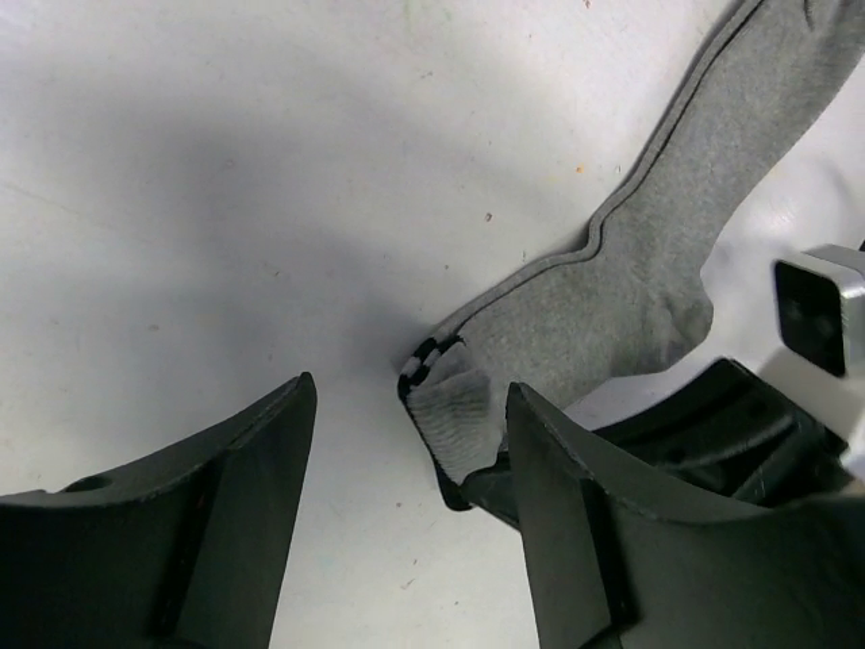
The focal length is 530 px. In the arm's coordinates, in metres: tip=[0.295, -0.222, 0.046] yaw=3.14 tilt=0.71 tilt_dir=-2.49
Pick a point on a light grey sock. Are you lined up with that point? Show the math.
Light grey sock: pixel (616, 307)
Spot straight below the gripper: (351, 337)
Gap right in the picture ≈ 0.129 m
Gap up in the picture ≈ -0.018 m (measured parallel to the ground, though from here the point appears above the landing spot)
Picture right, in the arm's axes = (cos(yaw), sin(yaw)) = (cos(3.14), sin(3.14)) = (-1.000, 0.002)
Picture up, in the arm's axes = (-sin(yaw), cos(yaw)) = (-0.002, -1.000)
Move = gap right · picture right + gap up · picture up = 0.129 · (-1.000, 0.002) + (-0.018) · (-0.002, -1.000) = (-0.129, 0.018) m
Target = tip + move = (0.295, -0.222) + (-0.129, 0.018) = (0.166, -0.204) m
Length of the move = √((-0.129)² + 0.018²) = 0.130 m
Lined up (within 0.02 m)? 0.130 ≥ 0.02, so no
